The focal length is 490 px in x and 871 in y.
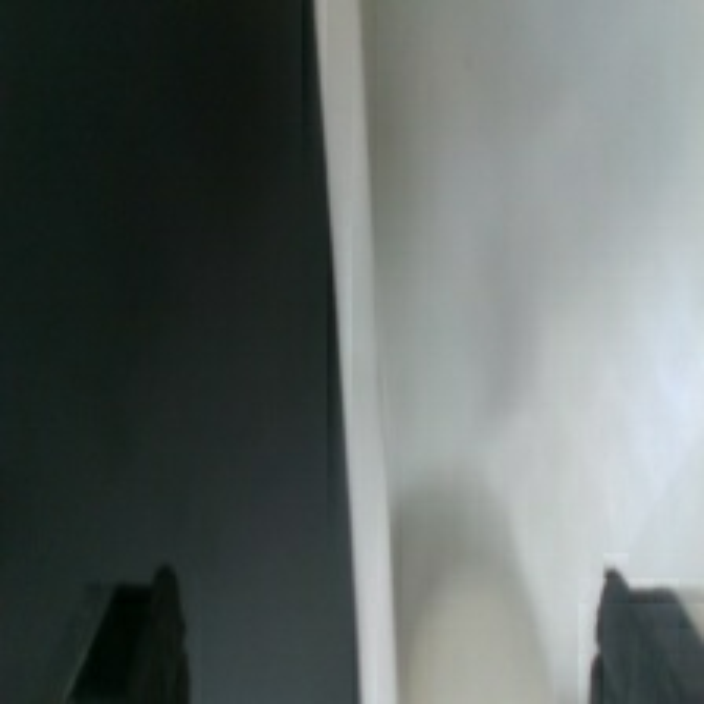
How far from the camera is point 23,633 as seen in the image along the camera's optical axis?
0.136m

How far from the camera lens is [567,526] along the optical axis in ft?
0.432

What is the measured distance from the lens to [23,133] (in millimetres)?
111

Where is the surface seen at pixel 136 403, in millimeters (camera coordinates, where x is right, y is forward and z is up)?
(-55, 125, -8)

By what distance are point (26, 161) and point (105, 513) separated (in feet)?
0.172

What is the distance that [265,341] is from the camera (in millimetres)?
122

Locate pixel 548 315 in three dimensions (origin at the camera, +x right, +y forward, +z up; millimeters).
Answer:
(46, 121, 4)

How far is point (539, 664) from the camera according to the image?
0.140 metres

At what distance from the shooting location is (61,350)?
0.122 meters

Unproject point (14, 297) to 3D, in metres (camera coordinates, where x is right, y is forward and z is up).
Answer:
(-0.081, 0.118, 0.007)

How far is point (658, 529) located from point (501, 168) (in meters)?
0.070

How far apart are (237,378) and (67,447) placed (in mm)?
45

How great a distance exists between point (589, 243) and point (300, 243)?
0.068m

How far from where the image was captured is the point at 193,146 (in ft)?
0.370

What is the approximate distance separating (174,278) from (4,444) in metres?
0.051

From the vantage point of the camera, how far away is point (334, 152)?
0.110 m

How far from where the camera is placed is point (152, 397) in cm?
12.5
